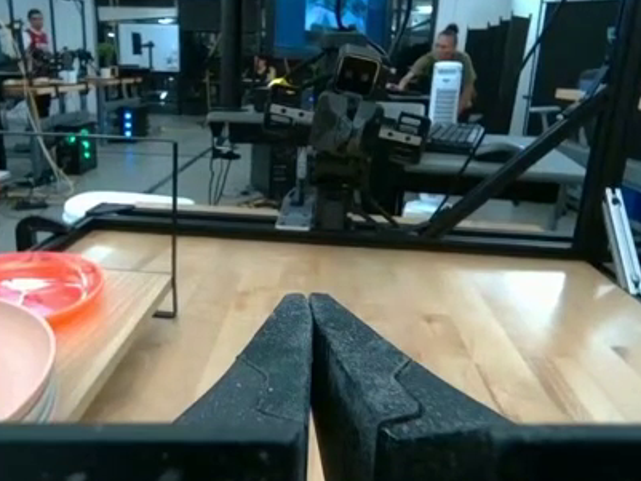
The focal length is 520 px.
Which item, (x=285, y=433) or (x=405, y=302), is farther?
(x=405, y=302)

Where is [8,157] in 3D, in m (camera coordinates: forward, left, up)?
(4.268, 2.751, 0.733)

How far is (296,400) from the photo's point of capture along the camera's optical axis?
2.49 inches

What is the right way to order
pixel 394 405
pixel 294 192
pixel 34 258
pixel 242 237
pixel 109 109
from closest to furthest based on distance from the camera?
pixel 394 405, pixel 34 258, pixel 242 237, pixel 294 192, pixel 109 109

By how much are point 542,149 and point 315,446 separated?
54.2 cm

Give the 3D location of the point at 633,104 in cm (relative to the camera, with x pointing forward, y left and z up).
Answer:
(69.5, -39.4, 17.3)

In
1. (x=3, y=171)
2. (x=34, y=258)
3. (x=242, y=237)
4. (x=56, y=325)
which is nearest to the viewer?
(x=56, y=325)

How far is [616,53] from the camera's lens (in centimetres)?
68.2

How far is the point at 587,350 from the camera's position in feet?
1.680

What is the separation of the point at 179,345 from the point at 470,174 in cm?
73.6

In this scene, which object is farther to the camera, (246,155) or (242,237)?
(246,155)

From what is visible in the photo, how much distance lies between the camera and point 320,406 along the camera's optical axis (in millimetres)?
89

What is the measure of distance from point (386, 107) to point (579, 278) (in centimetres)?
33.9

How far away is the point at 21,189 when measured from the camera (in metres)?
4.114

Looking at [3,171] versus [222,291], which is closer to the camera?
[222,291]

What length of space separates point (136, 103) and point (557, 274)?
4.825m

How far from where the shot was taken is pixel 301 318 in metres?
0.091

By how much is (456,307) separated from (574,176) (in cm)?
54.8

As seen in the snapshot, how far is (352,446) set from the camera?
7.4 centimetres

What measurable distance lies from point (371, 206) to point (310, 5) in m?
0.492

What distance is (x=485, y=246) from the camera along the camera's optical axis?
2.492ft

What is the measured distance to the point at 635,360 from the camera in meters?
0.503

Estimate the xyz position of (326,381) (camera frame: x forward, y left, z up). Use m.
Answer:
(0.086, -0.001, -0.023)
